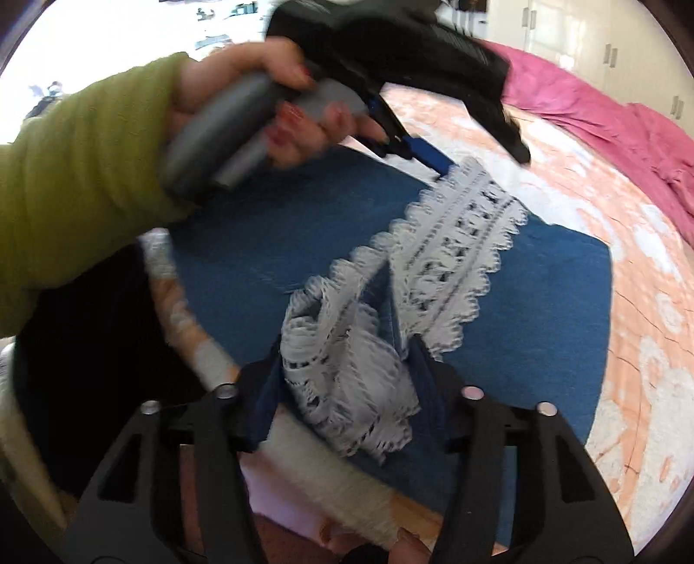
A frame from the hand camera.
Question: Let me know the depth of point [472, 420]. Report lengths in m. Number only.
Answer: 0.062

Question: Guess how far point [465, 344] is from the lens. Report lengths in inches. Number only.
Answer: 5.0

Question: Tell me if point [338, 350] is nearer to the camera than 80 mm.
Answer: No.

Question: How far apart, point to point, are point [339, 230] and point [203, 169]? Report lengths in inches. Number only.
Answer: 3.5

